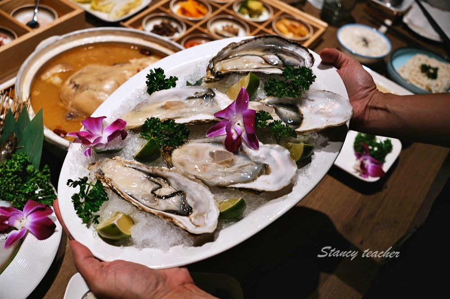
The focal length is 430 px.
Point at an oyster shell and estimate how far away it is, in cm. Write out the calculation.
Position in the image: (161, 192)
Edges: (92, 164), (218, 217)
Span in pixels = √((218 − 92)² + (217 − 164)²) = 137 px
Physical span ≈ 14.6 cm
Distance = focal length × physical span ÷ span in pixels = 430 × 14.6 ÷ 137 = 45.8 cm
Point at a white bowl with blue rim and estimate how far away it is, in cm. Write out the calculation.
Position in the image: (363, 43)
Edges: (336, 33), (389, 52)
Span in pixels = √((389 − 336)² + (52 − 33)²) = 56 px
Physical span ≈ 12.4 cm
Distance = focal length × physical span ÷ span in pixels = 430 × 12.4 ÷ 56 = 95.2 cm
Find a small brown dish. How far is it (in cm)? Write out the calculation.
Position in the image: (29, 11)
Edges: (11, 13), (57, 15)
Span in pixels = √((57 − 11)² + (15 − 13)²) = 46 px
Physical span ≈ 9.1 cm
Distance = focal length × physical span ÷ span in pixels = 430 × 9.1 ÷ 46 = 85.1 cm
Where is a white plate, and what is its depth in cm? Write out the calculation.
Position in the image: (229, 232)
Edges: (69, 228), (346, 98)
Span in pixels = √((346 − 69)² + (228 − 98)²) = 306 px
Physical span ≈ 32.7 cm
Distance = focal length × physical span ÷ span in pixels = 430 × 32.7 ÷ 306 = 46.0 cm
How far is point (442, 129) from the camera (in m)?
0.546
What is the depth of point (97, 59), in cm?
78.3
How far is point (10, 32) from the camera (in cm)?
76.7
